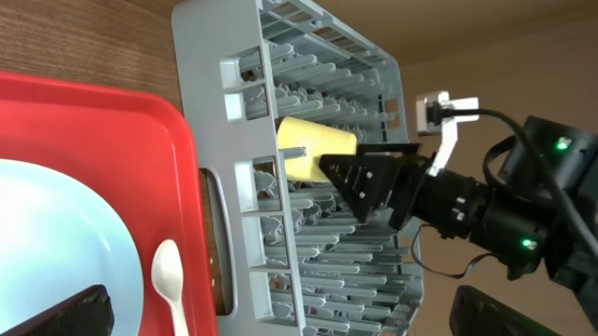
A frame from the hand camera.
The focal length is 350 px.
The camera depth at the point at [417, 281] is 0.710 m.
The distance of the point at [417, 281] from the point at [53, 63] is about 0.695 m.
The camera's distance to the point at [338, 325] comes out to 0.443 m.
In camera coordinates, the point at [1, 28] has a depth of 0.220 m.
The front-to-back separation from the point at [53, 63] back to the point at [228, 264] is 0.091 m.
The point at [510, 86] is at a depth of 0.840 m.
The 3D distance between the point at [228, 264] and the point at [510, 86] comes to 0.807 m.
